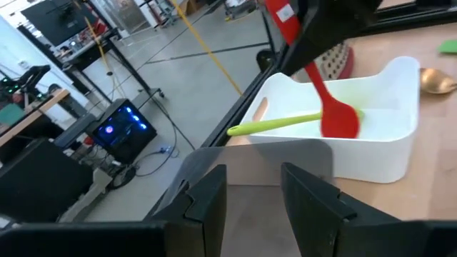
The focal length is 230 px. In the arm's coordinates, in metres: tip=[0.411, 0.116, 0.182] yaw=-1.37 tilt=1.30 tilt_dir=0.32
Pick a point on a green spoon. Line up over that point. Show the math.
Green spoon: pixel (286, 123)
Where the gripper would land: below the picture
Offset right in the picture ~ 0.021 m
Offset up in the picture ~ 0.177 m
Picture right, in the arm's axes = (cos(yaw), sin(yaw)) = (cos(-1.37), sin(-1.37)) = (0.199, -0.980)
Picture up, in the arm's axes = (-sin(yaw), cos(yaw)) = (0.980, 0.199)
Move = offset right * picture right + offset up * picture up = 0.021 * (0.199, -0.980) + 0.177 * (0.980, 0.199) = (0.178, 0.015) m
New position = tip + move = (0.411, 0.116) + (0.178, 0.015) = (0.589, 0.131) m
Length of the move = sqrt(0.178**2 + 0.015**2) = 0.179 m
Lined up to begin with (within 0.02 m)? 0.179 >= 0.02, so no
